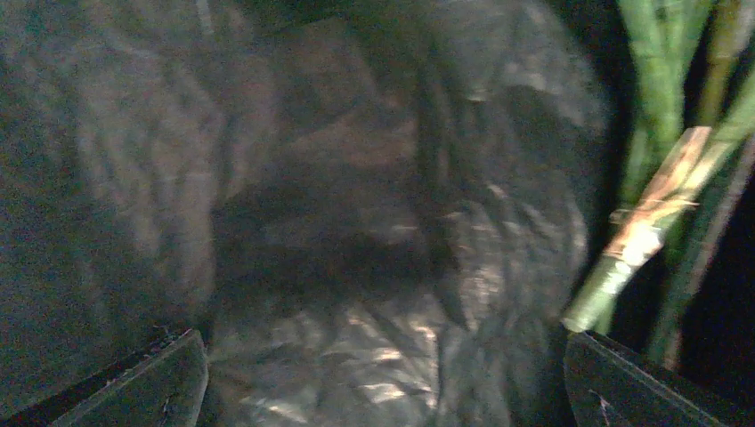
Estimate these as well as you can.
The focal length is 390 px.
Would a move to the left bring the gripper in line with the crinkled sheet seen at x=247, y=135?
yes
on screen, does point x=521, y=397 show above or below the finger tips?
below
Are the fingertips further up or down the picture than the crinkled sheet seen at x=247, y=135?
down
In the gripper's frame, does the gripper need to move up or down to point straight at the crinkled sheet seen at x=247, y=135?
up
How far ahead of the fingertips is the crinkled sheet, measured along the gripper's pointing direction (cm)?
2.6cm
